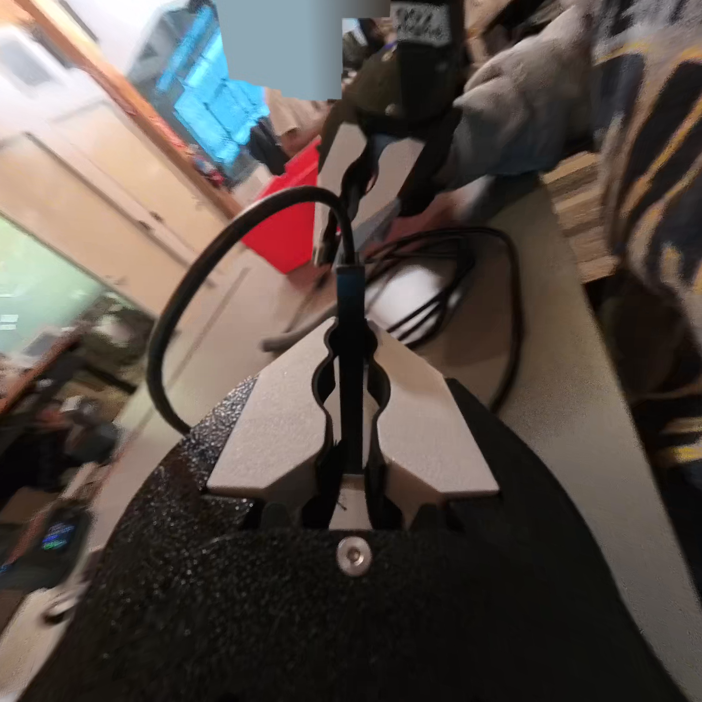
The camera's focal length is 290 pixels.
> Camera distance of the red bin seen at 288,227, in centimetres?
It's roughly 42.4 centimetres from the lens.
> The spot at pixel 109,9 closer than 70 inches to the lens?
No
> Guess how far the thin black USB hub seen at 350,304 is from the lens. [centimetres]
It's 11.8 centimetres away.
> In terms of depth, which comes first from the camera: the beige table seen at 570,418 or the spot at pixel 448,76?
Going with the beige table seen at 570,418.
